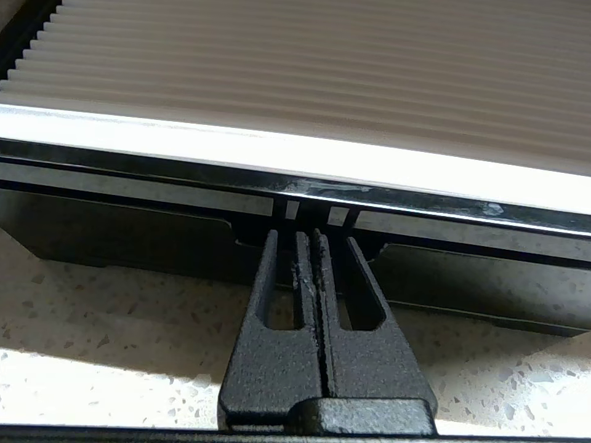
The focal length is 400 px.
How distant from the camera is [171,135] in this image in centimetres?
10.6

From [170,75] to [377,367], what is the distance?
0.100 meters

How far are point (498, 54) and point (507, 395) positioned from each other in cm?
11.8

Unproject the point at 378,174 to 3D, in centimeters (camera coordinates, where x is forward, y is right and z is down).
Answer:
(10.4, 2.1, -1.2)

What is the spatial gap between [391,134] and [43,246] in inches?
5.08

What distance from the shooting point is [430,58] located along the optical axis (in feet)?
0.437

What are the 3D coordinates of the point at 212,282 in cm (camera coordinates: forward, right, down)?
(15.6, -3.3, 2.4)

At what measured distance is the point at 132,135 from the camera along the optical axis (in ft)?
0.347

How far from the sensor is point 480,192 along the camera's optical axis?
10.4cm

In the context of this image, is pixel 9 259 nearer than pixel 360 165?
No

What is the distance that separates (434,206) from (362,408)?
0.054 m

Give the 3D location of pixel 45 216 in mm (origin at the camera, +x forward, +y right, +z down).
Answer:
(122, -80, -1)

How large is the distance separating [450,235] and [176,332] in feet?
0.332

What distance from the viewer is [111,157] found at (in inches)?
3.99

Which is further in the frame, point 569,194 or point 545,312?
point 545,312

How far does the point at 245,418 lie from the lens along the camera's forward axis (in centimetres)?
6.6

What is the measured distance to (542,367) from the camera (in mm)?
151

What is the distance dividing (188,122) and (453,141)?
0.242 feet

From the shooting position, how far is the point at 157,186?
10.1 centimetres

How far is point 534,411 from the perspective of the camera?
14.2 cm

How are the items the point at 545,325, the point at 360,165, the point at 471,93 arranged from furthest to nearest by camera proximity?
the point at 545,325 > the point at 471,93 > the point at 360,165

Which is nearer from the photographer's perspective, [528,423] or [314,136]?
[314,136]

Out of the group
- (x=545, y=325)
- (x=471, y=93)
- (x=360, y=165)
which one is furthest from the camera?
(x=545, y=325)
